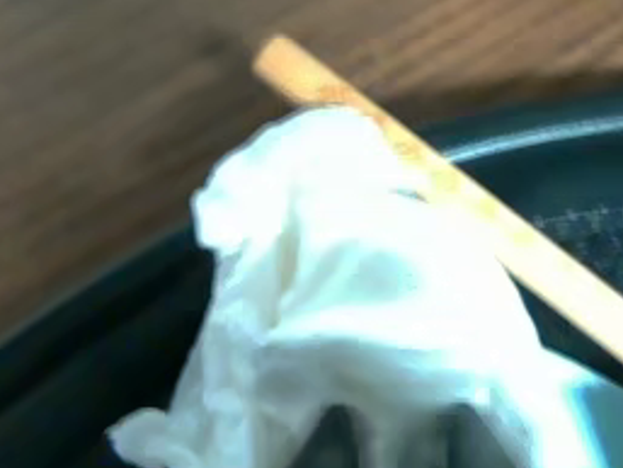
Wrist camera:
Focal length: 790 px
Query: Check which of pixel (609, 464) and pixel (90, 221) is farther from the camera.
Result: Pixel (90, 221).
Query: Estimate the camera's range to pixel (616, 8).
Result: 6.4 inches.
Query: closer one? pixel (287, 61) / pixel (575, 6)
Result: Pixel (287, 61).
